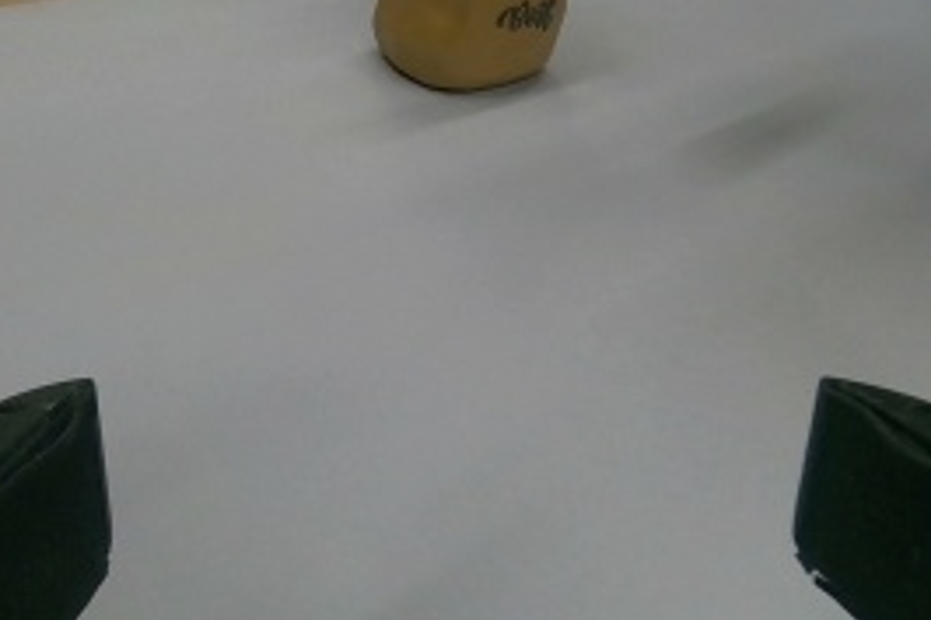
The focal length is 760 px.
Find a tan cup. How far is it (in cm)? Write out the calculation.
Location: (474, 1)
Opposite edges: (376, 17), (561, 17)
Apparent span = 561 - 376 = 185 px
Actual span ≈ 8.0 cm
Depth = focal length * actual span / apparent span = 760 * 8.0 / 185 = 32.9 cm
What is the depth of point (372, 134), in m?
0.30
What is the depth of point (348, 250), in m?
0.24
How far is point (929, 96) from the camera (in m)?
0.38
